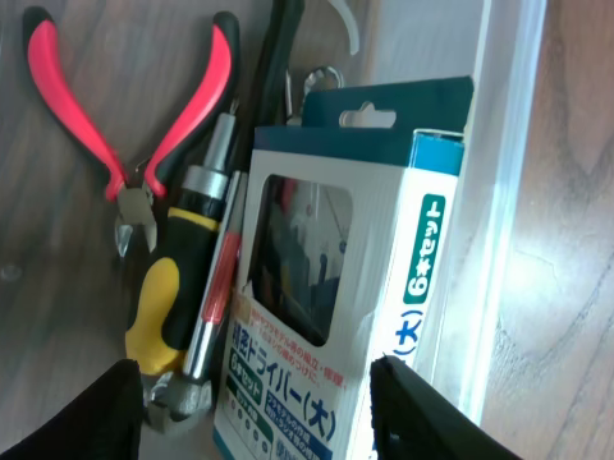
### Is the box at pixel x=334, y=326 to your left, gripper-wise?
No.

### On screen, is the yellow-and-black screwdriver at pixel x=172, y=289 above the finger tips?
Yes.

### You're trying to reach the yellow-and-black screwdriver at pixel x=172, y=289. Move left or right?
left

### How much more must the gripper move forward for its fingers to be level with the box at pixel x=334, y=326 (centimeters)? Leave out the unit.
1.8

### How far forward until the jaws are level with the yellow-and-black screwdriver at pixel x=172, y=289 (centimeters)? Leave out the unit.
5.3

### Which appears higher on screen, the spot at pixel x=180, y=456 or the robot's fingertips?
The robot's fingertips.

